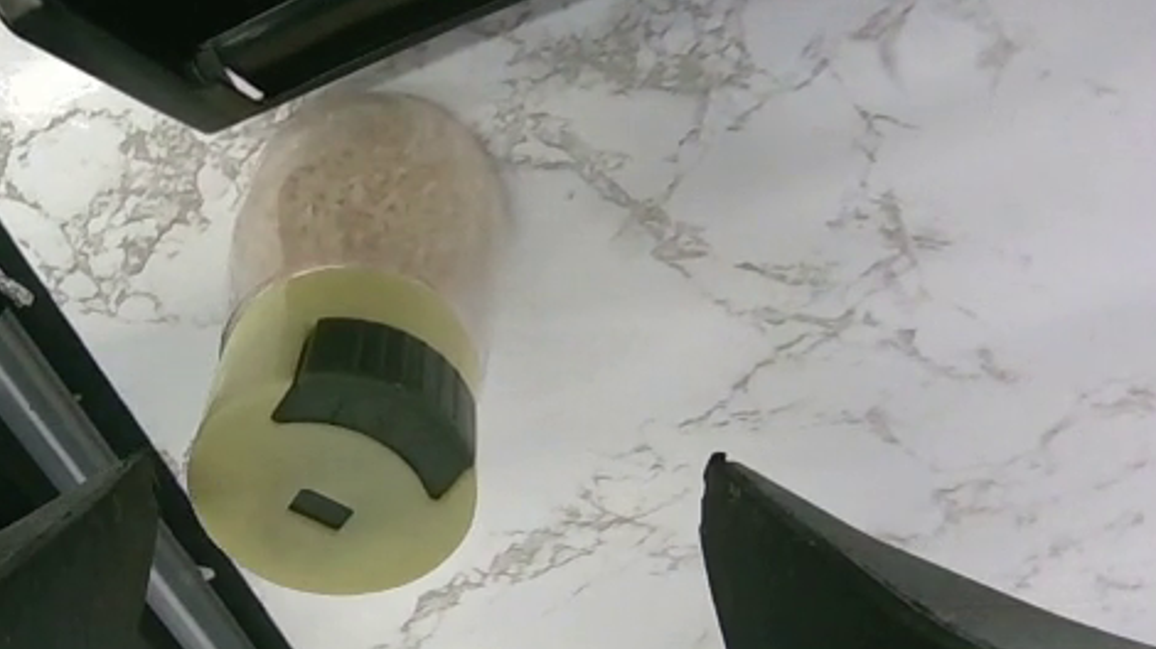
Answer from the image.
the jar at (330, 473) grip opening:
4.4 centimeters
